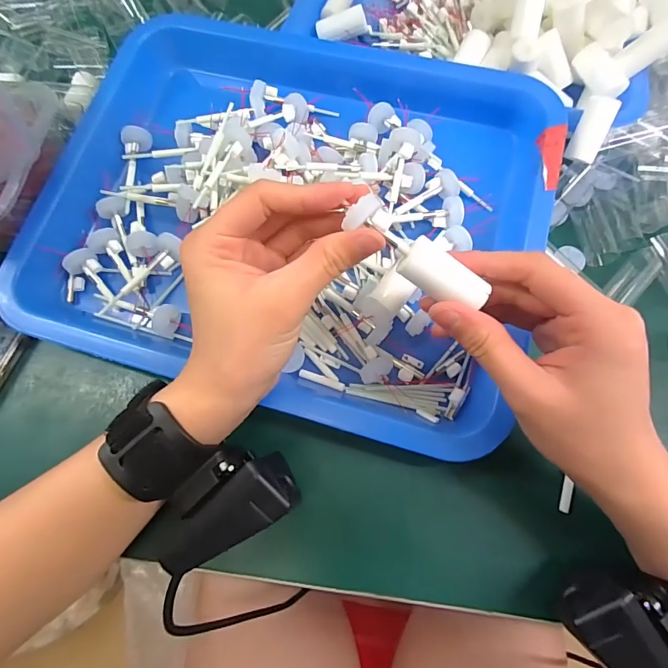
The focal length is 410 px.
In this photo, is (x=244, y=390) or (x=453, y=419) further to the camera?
(x=453, y=419)

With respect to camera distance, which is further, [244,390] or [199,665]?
[199,665]

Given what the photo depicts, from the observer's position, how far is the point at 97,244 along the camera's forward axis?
28.6 centimetres

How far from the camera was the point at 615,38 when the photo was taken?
0.889 ft

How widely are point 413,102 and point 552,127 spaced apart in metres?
0.113

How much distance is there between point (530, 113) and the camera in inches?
10.74

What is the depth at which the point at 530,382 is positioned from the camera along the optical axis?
17.4 centimetres

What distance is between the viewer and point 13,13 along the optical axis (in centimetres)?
38.2

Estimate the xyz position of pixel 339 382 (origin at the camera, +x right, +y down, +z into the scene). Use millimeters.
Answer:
(4, 30, 259)

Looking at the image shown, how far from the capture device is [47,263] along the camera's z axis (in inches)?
10.98

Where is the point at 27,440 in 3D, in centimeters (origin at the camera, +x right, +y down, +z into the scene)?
(-18.8, 6.4, 26.1)

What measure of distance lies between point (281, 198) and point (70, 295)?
0.648 feet

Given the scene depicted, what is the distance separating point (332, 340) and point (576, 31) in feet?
0.936

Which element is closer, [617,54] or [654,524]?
[654,524]

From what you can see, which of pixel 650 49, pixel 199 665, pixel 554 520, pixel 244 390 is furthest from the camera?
pixel 199 665

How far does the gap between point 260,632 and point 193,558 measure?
10.17 inches

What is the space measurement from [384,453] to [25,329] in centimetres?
23.5

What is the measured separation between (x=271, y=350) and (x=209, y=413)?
1.61 inches

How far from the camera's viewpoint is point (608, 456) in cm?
17.1

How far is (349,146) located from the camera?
28.3cm

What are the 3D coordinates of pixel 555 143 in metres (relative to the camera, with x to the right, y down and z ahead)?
(0.146, -0.126, 0.253)

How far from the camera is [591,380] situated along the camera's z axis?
16.4cm

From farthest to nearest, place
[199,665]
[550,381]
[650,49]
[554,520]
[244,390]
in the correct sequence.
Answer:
1. [199,665]
2. [650,49]
3. [554,520]
4. [244,390]
5. [550,381]
